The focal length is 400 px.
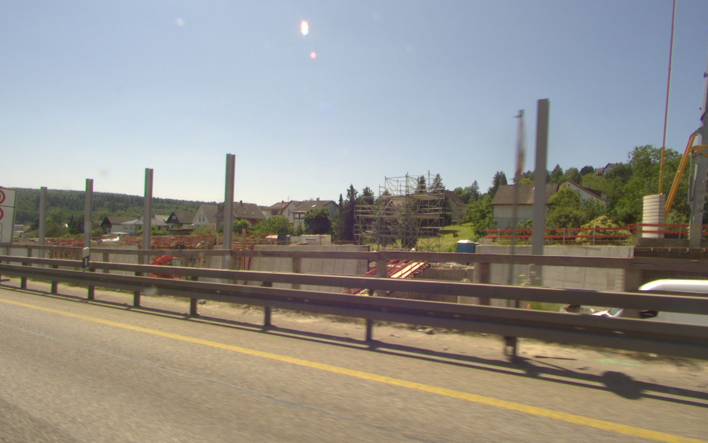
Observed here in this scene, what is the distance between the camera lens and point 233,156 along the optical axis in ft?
46.7

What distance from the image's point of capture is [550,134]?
891 centimetres

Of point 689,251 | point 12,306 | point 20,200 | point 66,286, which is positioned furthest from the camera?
point 689,251

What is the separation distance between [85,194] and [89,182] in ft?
1.91

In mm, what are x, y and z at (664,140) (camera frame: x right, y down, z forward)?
(25602, -6413, 33285)

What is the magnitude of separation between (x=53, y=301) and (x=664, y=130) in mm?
41444

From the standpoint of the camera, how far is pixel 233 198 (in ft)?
46.6

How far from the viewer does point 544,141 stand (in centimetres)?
877

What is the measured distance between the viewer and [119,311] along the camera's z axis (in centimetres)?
806

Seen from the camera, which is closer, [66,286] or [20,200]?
[66,286]

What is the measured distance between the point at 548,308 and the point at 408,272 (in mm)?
27791

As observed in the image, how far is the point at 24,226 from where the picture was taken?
15146 mm

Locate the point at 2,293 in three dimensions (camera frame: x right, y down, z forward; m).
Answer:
(-9.27, 1.84, 10.46)

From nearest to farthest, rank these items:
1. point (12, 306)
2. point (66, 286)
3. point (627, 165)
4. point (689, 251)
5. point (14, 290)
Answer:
1. point (12, 306)
2. point (14, 290)
3. point (66, 286)
4. point (689, 251)
5. point (627, 165)

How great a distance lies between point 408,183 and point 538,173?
33.3 m

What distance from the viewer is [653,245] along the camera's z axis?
25861mm

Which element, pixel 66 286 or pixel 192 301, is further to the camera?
pixel 66 286

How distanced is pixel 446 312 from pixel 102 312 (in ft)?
84.4

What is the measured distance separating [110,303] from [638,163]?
8586 cm

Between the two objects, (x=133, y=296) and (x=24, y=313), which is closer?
(x=24, y=313)

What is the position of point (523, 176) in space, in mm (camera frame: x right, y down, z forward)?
(2182, -552, 5189)

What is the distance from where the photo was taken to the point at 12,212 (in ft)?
47.6

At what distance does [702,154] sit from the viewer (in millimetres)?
31801
